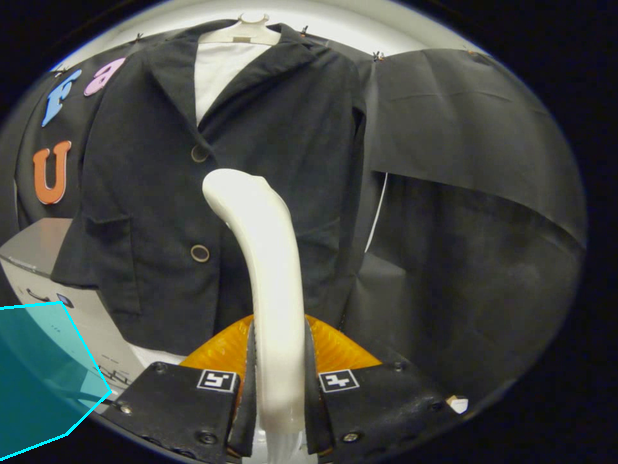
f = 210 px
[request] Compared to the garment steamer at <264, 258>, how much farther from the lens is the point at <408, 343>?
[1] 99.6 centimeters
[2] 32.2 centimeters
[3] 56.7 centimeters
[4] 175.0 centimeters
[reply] [3]
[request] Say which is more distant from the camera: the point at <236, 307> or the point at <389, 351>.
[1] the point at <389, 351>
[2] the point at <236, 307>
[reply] [1]
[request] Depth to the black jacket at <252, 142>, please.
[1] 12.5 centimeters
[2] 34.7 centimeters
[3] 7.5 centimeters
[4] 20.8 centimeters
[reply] [4]
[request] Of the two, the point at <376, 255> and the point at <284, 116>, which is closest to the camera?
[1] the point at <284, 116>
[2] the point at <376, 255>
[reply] [1]
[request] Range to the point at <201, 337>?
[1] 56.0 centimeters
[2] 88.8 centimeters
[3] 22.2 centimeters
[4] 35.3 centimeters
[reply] [3]
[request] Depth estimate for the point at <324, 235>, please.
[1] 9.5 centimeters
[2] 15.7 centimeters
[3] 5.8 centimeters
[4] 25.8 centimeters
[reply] [4]
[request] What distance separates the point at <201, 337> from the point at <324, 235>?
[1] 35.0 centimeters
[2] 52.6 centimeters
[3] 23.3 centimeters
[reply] [3]
